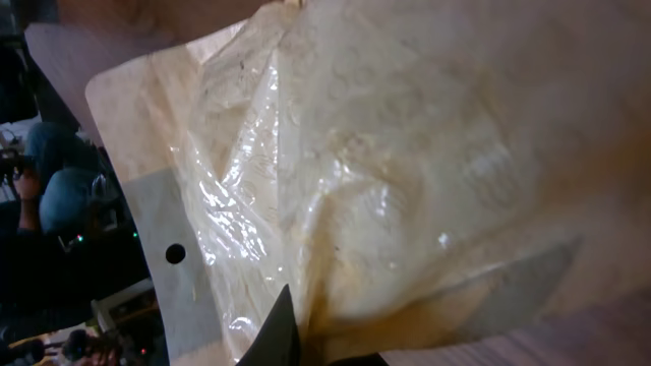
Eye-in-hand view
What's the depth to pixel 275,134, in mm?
approximately 173 millimetres
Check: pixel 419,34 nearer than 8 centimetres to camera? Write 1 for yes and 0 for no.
0
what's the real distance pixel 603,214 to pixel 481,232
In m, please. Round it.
approximately 0.04 metres
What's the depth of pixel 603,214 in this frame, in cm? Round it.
approximately 10 centimetres
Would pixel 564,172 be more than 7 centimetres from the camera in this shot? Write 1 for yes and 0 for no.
1
